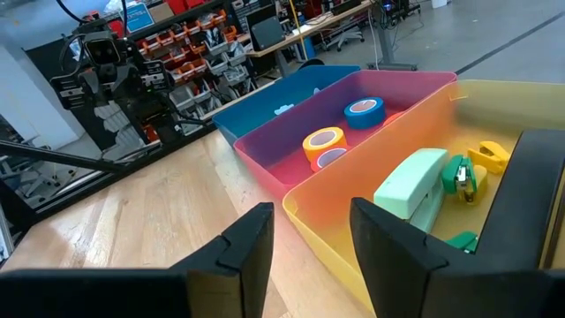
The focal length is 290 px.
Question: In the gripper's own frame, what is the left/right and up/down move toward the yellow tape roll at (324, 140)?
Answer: The gripper should go 49mm to the right and 64mm down.

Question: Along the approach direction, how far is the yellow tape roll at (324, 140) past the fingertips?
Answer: 309mm along the approach axis.

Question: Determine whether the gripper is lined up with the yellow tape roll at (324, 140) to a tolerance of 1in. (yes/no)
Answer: no

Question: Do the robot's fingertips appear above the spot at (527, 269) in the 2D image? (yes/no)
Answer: Yes.

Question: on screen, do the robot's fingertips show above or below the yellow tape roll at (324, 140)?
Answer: The robot's fingertips appear below the yellow tape roll at (324, 140) in the image.

